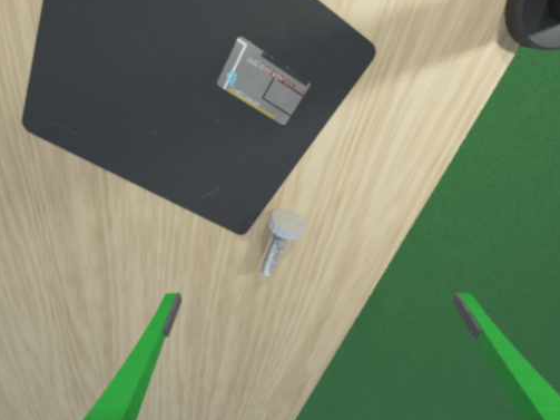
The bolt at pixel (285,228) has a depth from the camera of 38.3 centimetres.
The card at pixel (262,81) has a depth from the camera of 33.0 centimetres.
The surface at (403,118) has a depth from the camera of 35.1 centimetres.
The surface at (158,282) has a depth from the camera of 50.4 centimetres.
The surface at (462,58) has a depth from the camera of 31.6 centimetres.
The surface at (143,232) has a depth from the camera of 44.8 centimetres.
